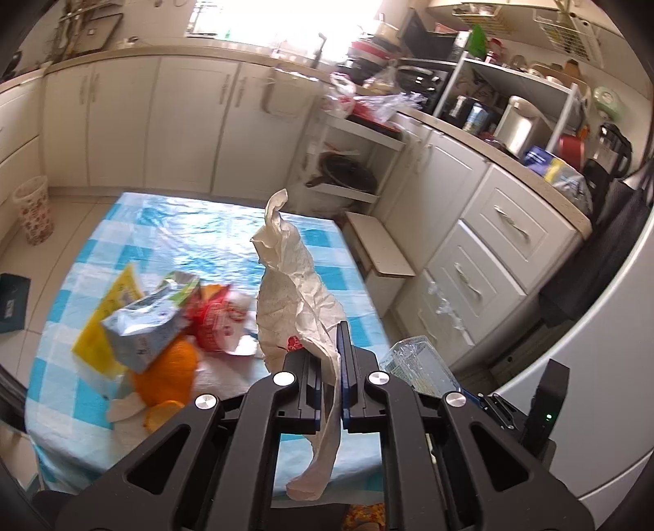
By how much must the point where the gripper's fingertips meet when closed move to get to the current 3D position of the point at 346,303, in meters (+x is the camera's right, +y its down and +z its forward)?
(0.033, 0.026, 0.266)

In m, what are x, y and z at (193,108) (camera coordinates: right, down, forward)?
(-0.554, -0.662, 0.800)

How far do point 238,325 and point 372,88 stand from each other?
1245mm

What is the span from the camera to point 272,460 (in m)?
0.05

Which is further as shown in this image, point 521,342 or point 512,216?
point 521,342

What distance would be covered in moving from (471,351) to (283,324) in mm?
741

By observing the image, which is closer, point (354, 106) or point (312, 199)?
point (354, 106)

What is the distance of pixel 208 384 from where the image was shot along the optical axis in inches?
7.91

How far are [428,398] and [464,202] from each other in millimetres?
783

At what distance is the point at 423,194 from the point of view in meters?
0.87

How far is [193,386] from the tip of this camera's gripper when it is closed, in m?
0.16

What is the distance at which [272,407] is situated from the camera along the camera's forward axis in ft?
0.21

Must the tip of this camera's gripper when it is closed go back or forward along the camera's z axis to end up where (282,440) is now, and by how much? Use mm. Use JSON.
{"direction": "forward", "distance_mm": 77}

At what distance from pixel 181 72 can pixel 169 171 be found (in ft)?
1.55

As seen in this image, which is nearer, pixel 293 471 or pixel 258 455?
pixel 258 455

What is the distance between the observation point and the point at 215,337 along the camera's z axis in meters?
0.22

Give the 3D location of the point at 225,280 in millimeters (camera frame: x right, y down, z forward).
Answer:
(-145, 22, 345)

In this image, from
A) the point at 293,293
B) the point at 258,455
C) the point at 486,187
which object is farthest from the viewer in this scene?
the point at 486,187

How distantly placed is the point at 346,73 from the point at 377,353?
1464 mm

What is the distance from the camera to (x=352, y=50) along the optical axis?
0.99 m

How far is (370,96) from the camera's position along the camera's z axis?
2.813 feet

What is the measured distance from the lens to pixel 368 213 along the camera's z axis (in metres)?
1.17

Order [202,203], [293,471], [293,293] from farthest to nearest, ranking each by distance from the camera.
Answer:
[202,203] → [293,471] → [293,293]

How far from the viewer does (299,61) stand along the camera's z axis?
3.846ft

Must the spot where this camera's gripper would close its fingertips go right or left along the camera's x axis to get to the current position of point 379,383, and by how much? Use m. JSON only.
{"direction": "right", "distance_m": 0.018}

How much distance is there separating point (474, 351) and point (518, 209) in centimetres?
43.6

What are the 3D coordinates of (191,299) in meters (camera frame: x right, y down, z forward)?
(-0.136, 0.035, 0.227)
